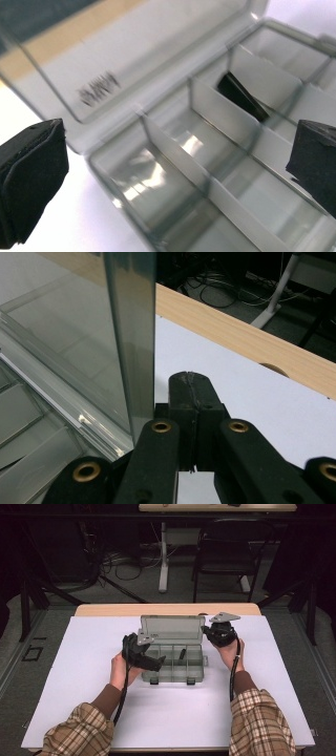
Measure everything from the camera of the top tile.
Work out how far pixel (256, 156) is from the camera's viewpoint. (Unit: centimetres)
17 centimetres
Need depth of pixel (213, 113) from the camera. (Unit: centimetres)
18 centimetres
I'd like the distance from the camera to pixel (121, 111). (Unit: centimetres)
16 centimetres
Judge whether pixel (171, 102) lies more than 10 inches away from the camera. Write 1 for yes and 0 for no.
0
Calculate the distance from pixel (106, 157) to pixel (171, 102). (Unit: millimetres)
77 millimetres
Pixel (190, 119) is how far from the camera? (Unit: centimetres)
20 centimetres
